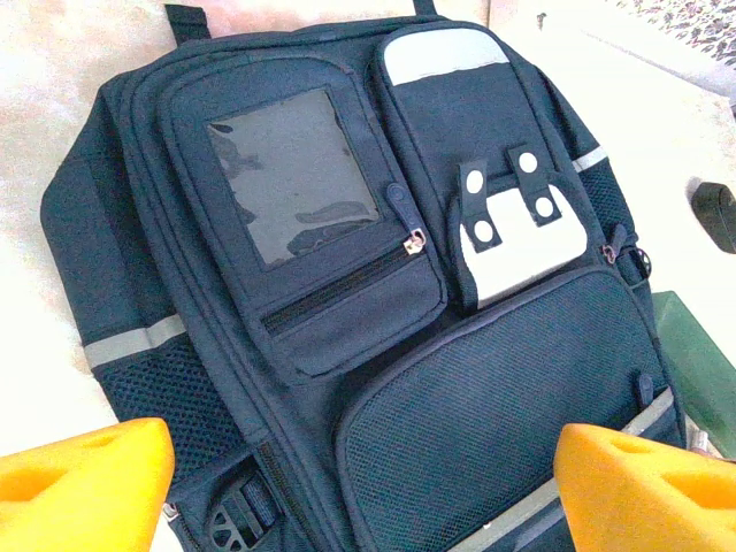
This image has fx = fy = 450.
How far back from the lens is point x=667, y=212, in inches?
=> The estimated depth of point x=667, y=212 from the camera is 20.7 inches.
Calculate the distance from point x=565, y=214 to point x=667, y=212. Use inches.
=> The distance from point x=565, y=214 to point x=667, y=212 is 11.7 inches.
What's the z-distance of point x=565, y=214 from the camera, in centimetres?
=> In camera coordinates, point x=565, y=214 has a depth of 32.2 centimetres.
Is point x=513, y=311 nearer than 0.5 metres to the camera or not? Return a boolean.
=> true
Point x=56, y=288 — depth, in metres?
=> The estimated depth of point x=56, y=288 from the camera is 0.233 metres.
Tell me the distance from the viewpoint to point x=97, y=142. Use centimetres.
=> Point x=97, y=142 appears at a camera distance of 22.5 centimetres.
